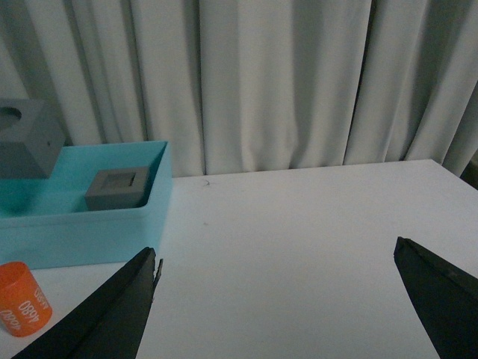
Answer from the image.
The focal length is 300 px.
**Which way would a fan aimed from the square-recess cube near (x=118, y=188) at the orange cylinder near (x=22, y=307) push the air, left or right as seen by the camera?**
left

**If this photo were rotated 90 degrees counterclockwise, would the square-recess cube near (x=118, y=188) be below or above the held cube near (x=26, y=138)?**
above

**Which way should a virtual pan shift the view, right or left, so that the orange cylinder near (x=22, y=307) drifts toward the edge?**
right

